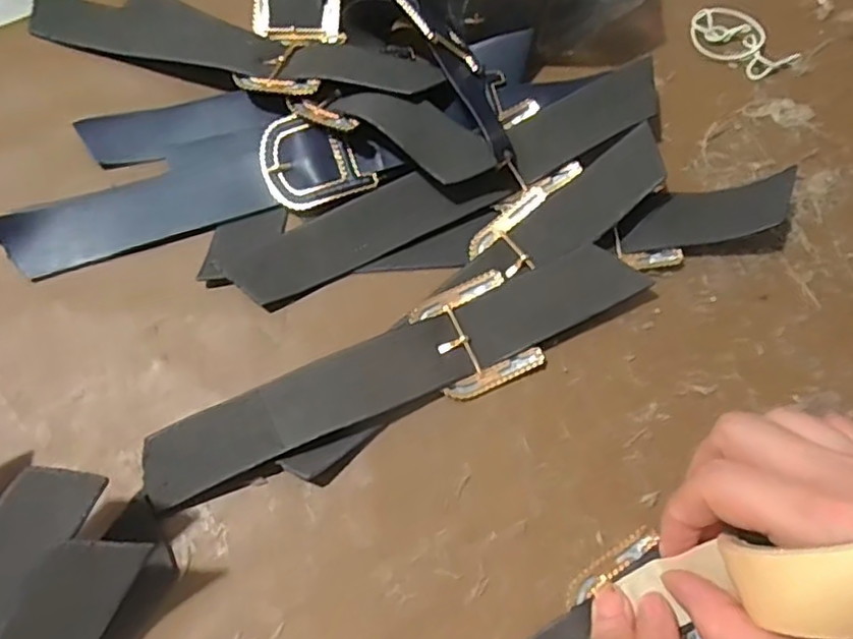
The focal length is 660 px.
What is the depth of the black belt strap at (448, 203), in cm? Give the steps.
Endpoints: (241, 288), (653, 89)
Actual size ≈ 21.8 cm
Apparent size = √((653 − 241)² + (288 − 89)²) = 458 px
Distance from the camera = focal length × actual size / apparent size = 660 × 21.8 / 458 = 31.4 cm
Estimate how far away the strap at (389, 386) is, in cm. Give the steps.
Endpoints: (142, 479), (626, 267)
Actual size ≈ 22.7 cm
Apparent size = √((626 − 142)² + (479 − 267)²) = 528 px
Distance from the camera = focal length × actual size / apparent size = 660 × 22.7 / 528 = 28.4 cm
